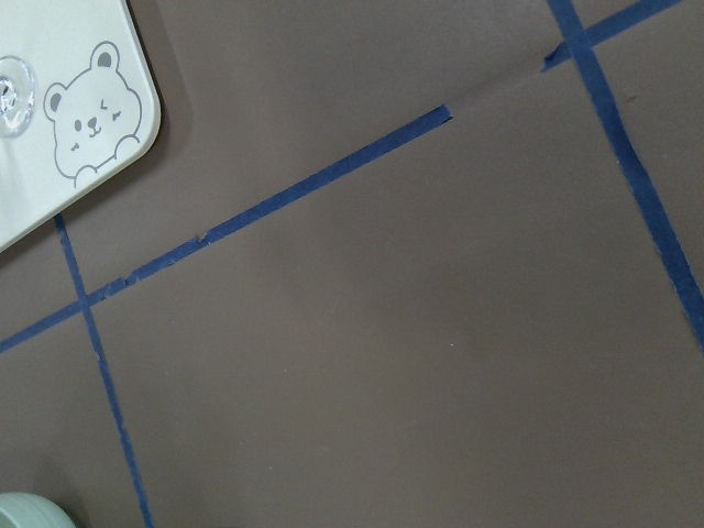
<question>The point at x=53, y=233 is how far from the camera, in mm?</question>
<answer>Its depth is about 426 mm.</answer>
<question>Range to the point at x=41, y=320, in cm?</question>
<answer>43.7 cm, roughly.</answer>
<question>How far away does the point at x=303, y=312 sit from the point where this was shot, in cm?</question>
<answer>Looks like 33.0 cm.</answer>
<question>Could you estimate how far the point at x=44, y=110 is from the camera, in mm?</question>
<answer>Somewhere near 424 mm.</answer>
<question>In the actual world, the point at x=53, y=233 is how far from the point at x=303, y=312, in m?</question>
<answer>Close to 0.246 m.</answer>
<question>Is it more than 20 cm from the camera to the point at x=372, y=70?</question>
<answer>Yep.</answer>
